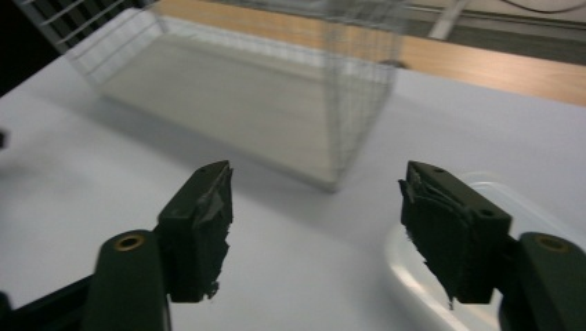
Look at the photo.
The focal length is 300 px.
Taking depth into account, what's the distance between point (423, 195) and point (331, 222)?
8.3 inches
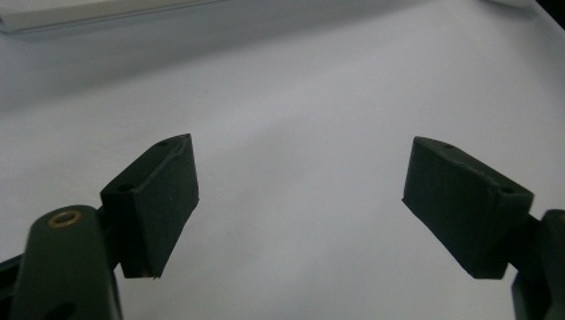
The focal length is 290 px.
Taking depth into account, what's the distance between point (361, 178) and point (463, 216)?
4.5 inches
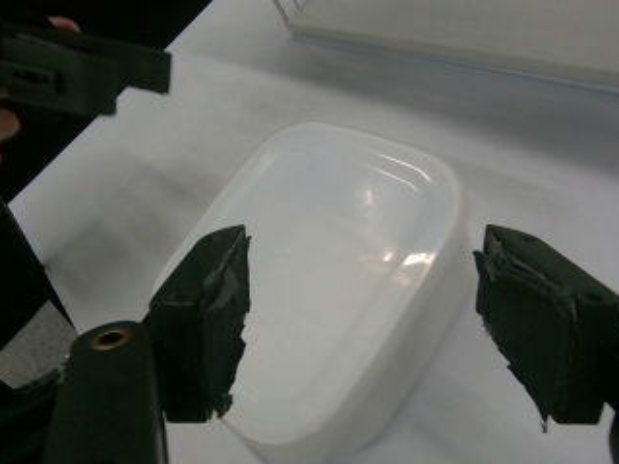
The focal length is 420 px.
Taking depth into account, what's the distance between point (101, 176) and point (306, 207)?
11.4 inches
